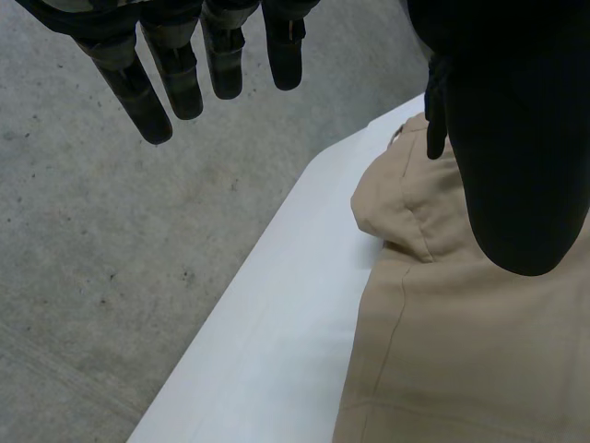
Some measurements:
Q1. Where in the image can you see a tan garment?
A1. (461, 351)

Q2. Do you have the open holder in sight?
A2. No

